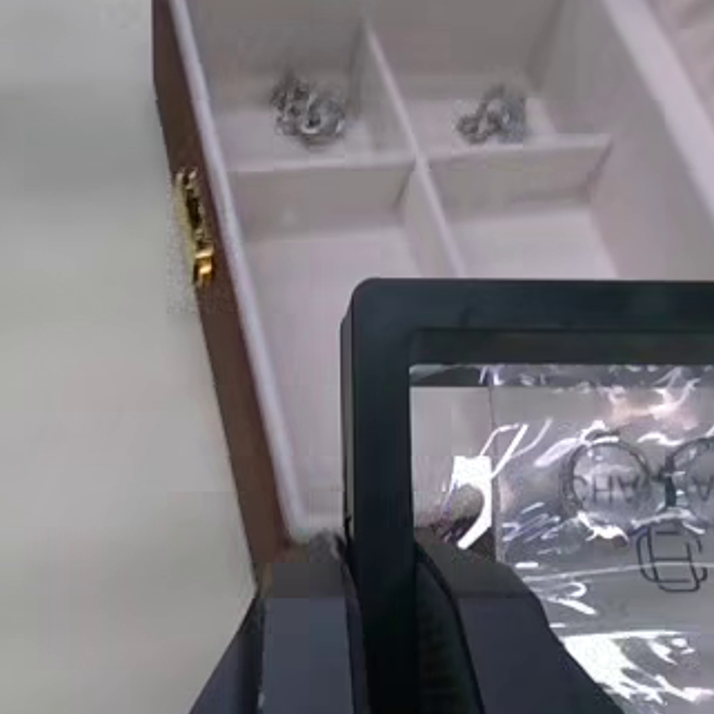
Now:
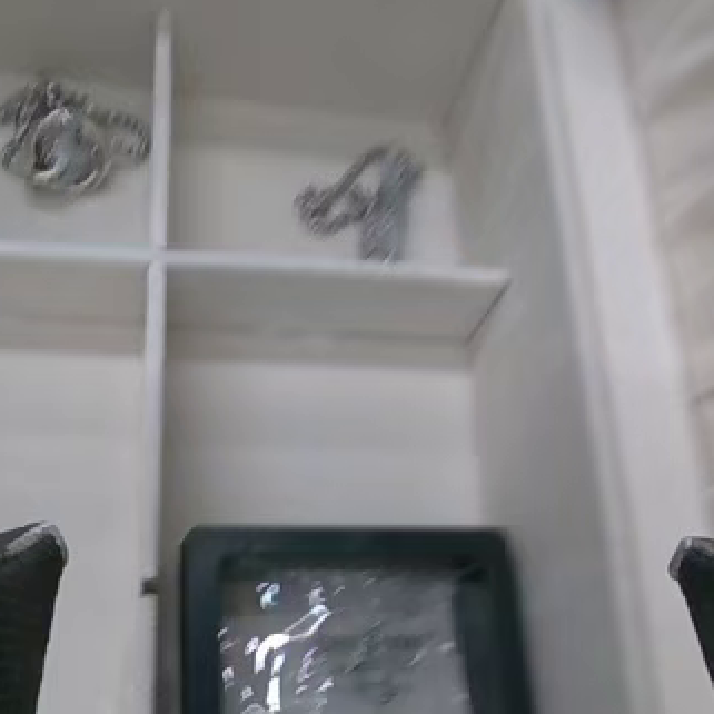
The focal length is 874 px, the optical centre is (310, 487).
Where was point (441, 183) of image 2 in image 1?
[537, 102]
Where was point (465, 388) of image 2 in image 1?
[591, 217]
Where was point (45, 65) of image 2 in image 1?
[289, 68]
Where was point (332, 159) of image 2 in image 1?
[467, 98]
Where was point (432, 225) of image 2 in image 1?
[539, 128]
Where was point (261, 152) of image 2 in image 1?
[425, 101]
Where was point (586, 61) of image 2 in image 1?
[625, 6]
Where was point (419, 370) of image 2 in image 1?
[558, 212]
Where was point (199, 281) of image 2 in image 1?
[436, 170]
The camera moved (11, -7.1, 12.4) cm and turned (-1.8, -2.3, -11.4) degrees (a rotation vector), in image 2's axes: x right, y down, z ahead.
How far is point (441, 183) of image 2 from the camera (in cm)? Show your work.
In image 1: (537, 102)
Lens distortion: small
Without the rotation = (537, 102) rotated by (1.8, 2.3, 11.4) degrees = (655, 121)
Disparity in x = 655 - 441 = 214 px
Pixels from centre = 655 - 310 = 345 px
Depth = (focal length * move right - pixels from centre * move ahead) / disparity = (874 * 11 - 345 * 12.4) / 214 = (9614 - 4278) / 214 = 5336 / 214 = 24.9 cm
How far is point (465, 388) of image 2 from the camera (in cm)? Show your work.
In image 1: (591, 217)
Lens distortion: small
Without the rotation = (591, 217) rotated by (1.8, 2.3, 11.4) degrees = (685, 249)
Disparity in x = 685 - 465 = 220 px
Pixels from centre = 685 - 310 = 375 px
Depth = (focal length * move right - pixels from centre * move ahead) / disparity = (874 * 11 - 375 * 12.4) / 220 = (9614 - 4650) / 220 = 4964 / 220 = 22.6 cm
